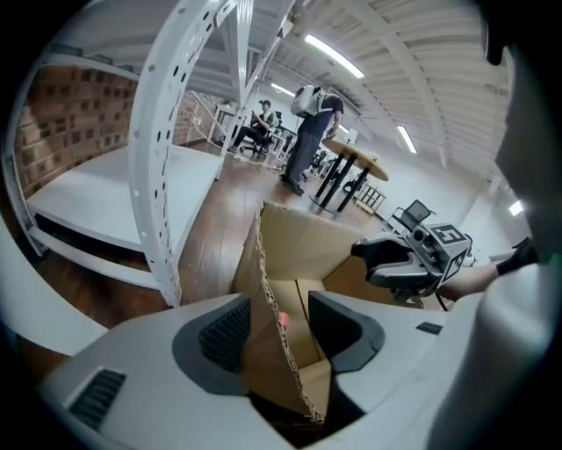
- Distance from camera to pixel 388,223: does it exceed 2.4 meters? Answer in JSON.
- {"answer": true}
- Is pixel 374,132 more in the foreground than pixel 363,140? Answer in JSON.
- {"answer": true}
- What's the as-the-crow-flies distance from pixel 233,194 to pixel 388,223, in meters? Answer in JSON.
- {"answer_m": 4.80}
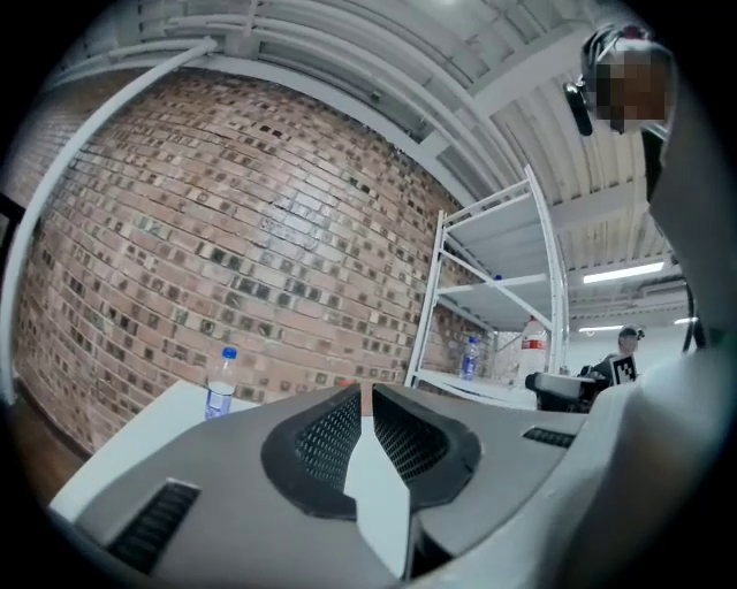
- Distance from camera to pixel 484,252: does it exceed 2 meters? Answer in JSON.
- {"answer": false}
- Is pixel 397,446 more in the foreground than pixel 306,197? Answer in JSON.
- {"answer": true}
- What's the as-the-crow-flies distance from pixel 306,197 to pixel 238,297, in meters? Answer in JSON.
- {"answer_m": 0.49}
